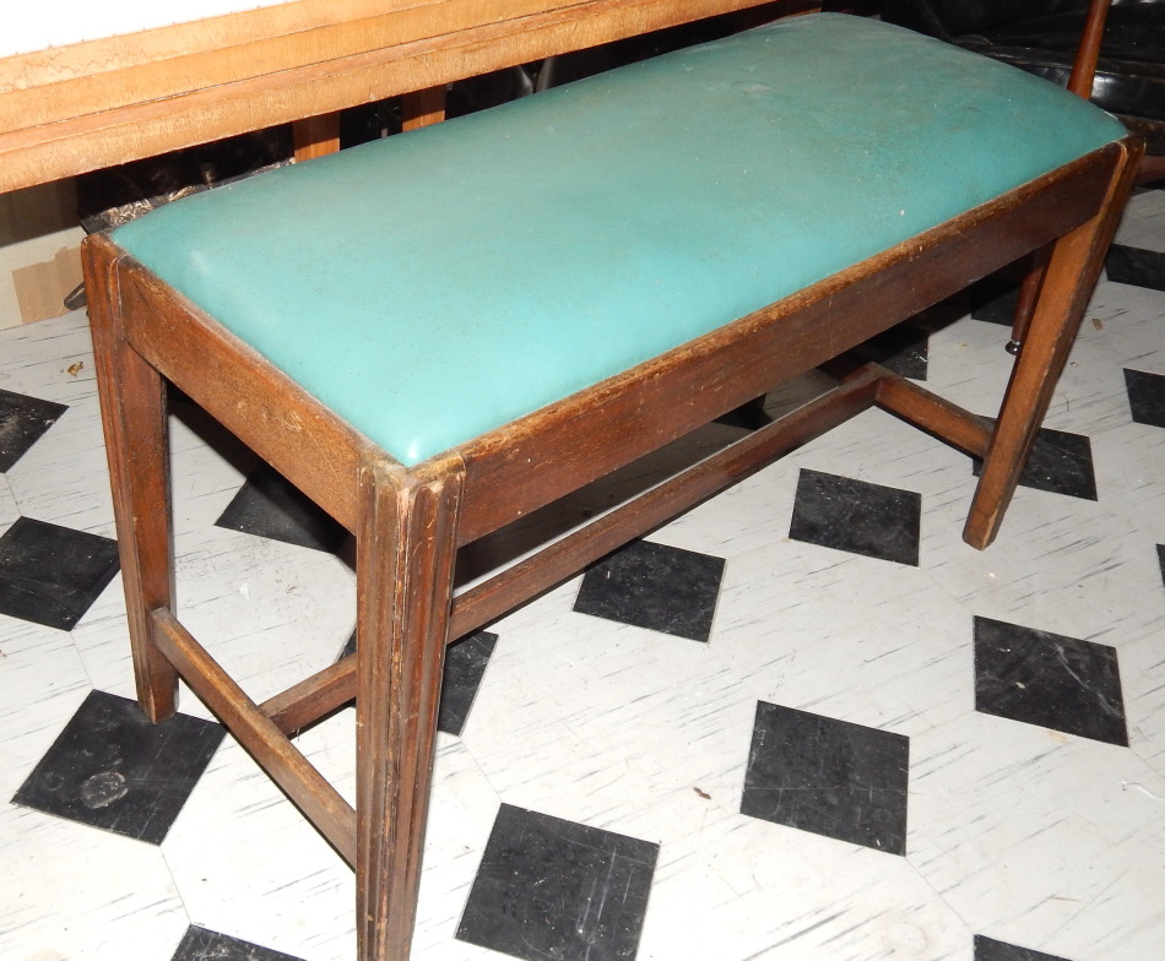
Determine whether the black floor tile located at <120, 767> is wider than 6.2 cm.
yes
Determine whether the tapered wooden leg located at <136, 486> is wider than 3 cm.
yes
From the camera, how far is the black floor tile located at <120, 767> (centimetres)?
~178.2 cm
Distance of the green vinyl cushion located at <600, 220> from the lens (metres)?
~1.500 m
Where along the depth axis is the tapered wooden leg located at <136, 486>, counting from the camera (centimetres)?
~162.7 cm
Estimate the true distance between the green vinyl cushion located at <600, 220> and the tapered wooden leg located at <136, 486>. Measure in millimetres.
~457 mm
